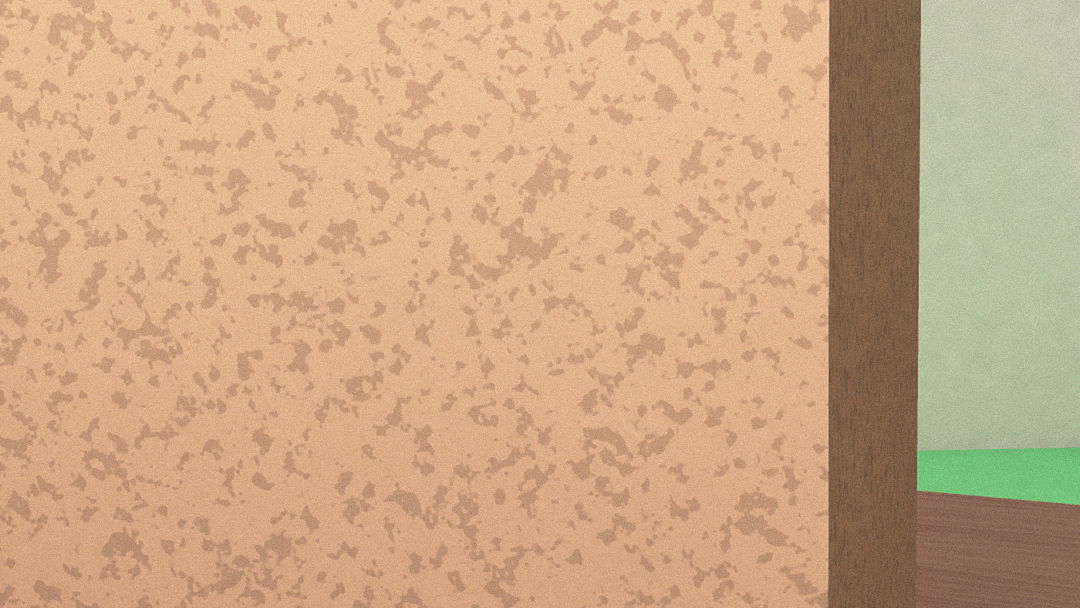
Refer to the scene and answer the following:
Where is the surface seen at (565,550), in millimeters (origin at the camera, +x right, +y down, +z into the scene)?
(4, 41, 410)

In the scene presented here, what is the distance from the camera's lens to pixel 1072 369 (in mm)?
4036

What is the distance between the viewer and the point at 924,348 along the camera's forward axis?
4.030 meters

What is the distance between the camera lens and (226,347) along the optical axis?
1.361 ft

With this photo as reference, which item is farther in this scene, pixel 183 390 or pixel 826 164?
pixel 183 390

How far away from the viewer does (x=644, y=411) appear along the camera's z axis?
40.3cm

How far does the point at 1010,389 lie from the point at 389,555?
3.713 meters

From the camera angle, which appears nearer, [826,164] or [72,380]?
[826,164]

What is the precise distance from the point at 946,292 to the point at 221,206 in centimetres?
367.1

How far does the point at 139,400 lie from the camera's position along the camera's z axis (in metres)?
0.420

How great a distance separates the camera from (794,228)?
1.286 feet

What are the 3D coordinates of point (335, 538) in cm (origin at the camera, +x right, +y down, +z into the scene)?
(-3.4, 3.9, 41.8)

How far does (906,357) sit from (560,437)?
0.246m

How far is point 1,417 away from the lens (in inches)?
16.74

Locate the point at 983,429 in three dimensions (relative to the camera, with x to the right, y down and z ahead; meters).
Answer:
(0.723, 0.205, 4.056)

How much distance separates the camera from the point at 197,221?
16.20 inches

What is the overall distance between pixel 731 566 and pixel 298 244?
3.48 inches

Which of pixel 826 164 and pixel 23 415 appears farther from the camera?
pixel 23 415

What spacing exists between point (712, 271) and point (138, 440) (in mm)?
103

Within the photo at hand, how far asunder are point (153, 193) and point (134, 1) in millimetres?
32

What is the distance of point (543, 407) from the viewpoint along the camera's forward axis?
40.6 cm
